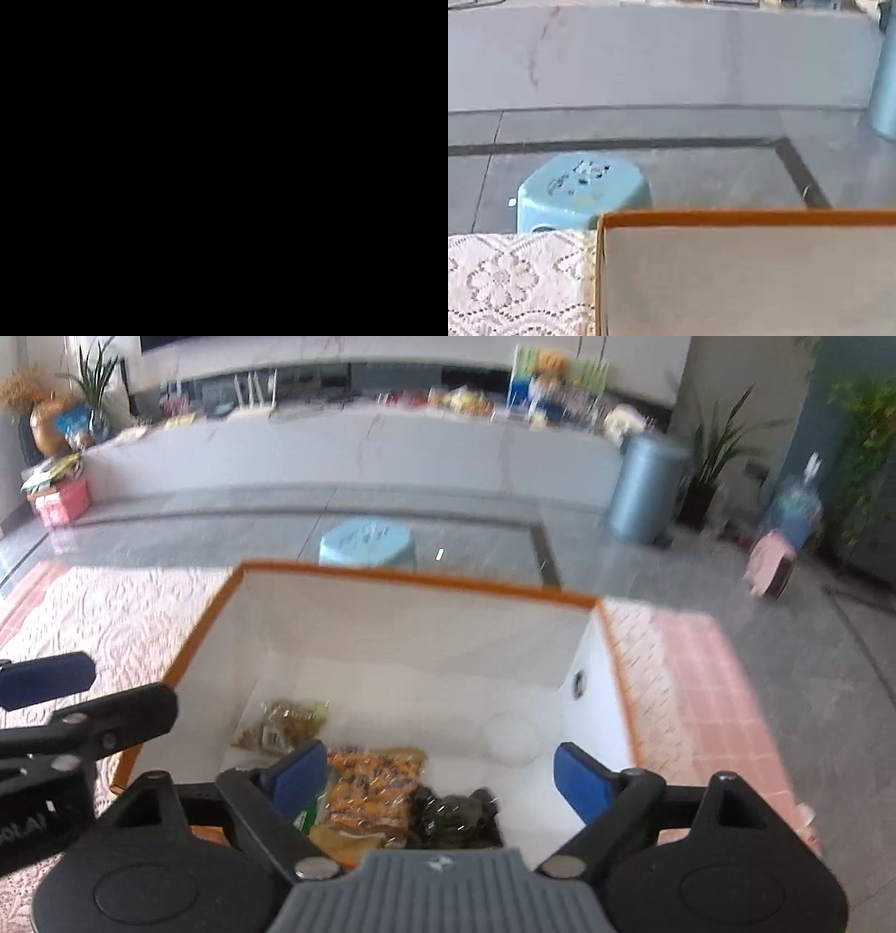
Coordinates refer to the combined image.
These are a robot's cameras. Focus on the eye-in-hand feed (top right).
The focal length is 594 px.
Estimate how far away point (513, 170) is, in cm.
132.1
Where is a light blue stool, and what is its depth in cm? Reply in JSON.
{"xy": [583, 187], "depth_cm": 102.5}
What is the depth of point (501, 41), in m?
1.429
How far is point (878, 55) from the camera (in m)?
1.710
